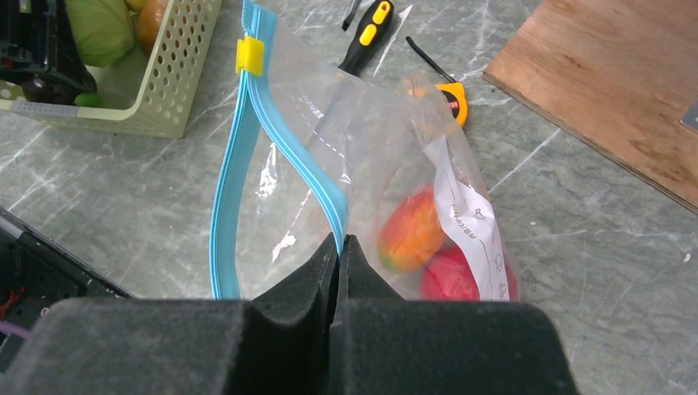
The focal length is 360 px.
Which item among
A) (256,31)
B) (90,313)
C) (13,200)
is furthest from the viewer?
(13,200)

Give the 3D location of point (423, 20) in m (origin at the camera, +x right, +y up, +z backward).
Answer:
(0.077, 0.199, -0.403)

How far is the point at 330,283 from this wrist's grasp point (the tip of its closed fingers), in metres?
0.055

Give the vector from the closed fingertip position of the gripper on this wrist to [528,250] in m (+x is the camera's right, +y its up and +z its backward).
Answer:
(0.167, -0.032, -0.181)

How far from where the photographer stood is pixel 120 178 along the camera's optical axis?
0.414 m

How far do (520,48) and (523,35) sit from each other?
16 mm

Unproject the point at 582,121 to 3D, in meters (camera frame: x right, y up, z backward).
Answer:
(0.218, 0.072, -0.340)

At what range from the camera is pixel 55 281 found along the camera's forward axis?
0.385 metres

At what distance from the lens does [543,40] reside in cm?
36.3

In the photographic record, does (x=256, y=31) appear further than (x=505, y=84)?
No

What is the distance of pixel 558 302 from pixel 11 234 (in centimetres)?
59.8

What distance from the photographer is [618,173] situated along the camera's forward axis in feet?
1.097

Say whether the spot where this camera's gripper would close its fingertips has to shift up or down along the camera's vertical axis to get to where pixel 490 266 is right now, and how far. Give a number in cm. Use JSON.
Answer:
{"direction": "down", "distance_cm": 2.3}

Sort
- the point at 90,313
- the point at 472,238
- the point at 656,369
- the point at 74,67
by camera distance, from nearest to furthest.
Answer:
the point at 90,313
the point at 472,238
the point at 656,369
the point at 74,67

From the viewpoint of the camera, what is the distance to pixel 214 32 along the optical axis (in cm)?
44.1

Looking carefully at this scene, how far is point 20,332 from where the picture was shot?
376 millimetres

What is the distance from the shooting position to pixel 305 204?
37.3 centimetres

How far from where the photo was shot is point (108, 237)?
1.310 ft

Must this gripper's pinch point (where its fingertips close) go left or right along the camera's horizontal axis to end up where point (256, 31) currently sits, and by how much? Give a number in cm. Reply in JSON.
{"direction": "left", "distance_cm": 3.6}

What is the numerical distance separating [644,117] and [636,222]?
100mm

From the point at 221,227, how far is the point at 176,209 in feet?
0.883

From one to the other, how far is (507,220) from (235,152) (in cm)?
27.3

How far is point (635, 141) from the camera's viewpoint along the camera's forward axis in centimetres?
32.8

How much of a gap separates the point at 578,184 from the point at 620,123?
69 millimetres

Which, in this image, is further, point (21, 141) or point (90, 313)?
point (21, 141)

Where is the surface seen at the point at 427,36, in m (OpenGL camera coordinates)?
(0.081, 0.178, -0.397)

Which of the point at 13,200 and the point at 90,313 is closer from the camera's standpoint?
the point at 90,313
